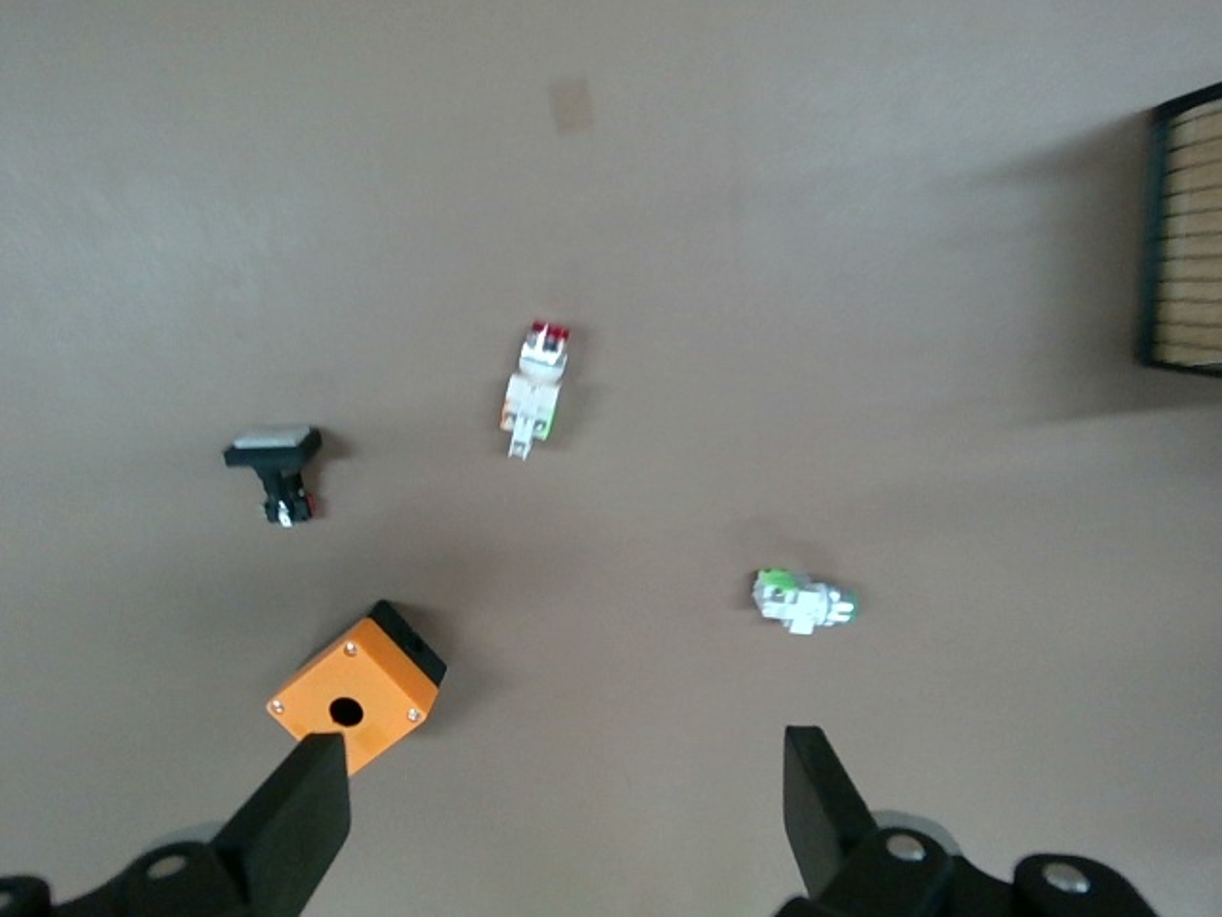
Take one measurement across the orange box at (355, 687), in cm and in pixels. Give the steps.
Physical span ≈ 7.4 cm
Edge pixels: (323, 650), (400, 738)
Span in the image = √((400 − 323)² + (738 − 650)²) = 117 px
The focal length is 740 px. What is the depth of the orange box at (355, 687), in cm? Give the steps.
Distance from the camera = focal length × physical span ÷ span in the image = 740 × 7.4 ÷ 117 = 46.8 cm
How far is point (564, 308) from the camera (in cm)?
46.8
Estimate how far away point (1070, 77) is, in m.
0.436
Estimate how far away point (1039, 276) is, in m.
0.465
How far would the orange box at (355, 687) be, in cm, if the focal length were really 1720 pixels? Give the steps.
Distance from the camera = focal length × physical span ÷ span in the image = 1720 × 7.4 ÷ 117 = 108.8 cm
